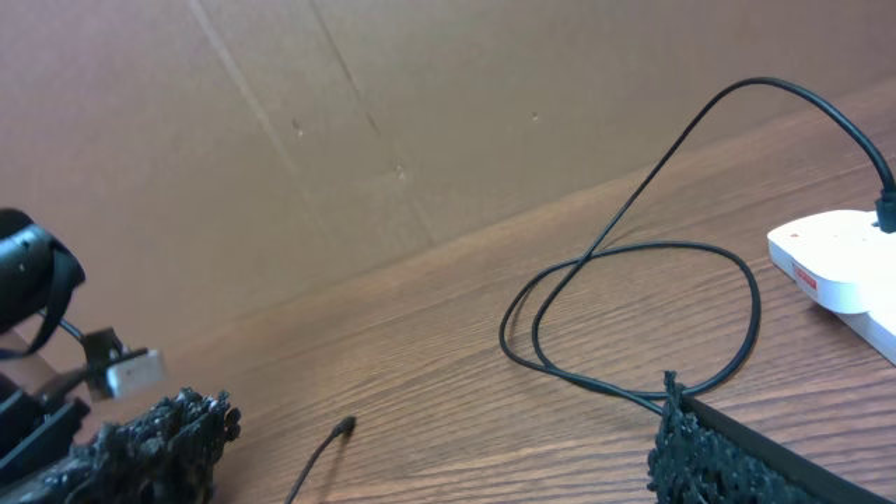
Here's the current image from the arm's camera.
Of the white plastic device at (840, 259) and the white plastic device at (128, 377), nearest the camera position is the white plastic device at (840, 259).
